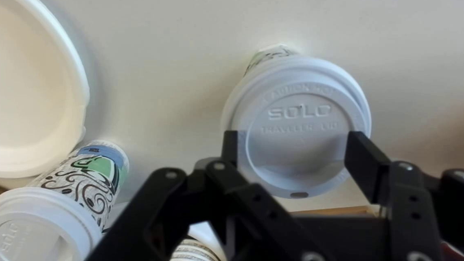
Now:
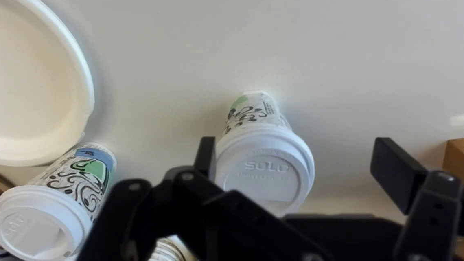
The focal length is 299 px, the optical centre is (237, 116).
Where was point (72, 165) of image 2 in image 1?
[73, 164]
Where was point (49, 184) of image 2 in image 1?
[43, 185]
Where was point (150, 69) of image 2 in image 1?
[146, 42]
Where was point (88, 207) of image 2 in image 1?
[94, 208]
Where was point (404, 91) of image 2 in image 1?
[460, 15]
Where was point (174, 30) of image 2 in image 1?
out of view
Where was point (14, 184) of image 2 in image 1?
hidden
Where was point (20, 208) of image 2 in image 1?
[9, 215]
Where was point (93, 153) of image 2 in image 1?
[99, 150]
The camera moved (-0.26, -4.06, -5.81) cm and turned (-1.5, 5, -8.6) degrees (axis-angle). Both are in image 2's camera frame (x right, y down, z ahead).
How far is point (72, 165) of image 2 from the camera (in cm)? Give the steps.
Match in image 1: (73, 164)
Lens distortion: small
Corrected for the turn = (73, 164) rotated by (1.5, -5, 8.6) degrees = (33, 130)
Parallax in x = 33 - 72 = -39 px
Pixels from centre = 33 - 237 = -204 px
Depth = (focal length × move right - pixels from centre × move ahead) / parallax = (299 × (-0.26) - (-204) × (-5.81)) / (-39) = (-77.74 - 1185.24) / (-39) = -1262.98 / (-39) = 32.4 cm
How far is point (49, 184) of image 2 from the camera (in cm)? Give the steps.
Match in image 1: (43, 185)
Lens distortion: small
Corrected for the turn = (43, 185) rotated by (1.5, -5, 8.6) degrees = (-4, 148)
Parallax in x = -4 - 49 = -53 px
Pixels from centre = -4 - 237 = -241 px
Depth = (focal length × move right - pixels from centre × move ahead) / parallax = (299 × (-0.26) - (-241) × (-5.81)) / (-53) = (-77.74 - 1400.21) / (-53) = -1477.95 / (-53) = 27.9 cm
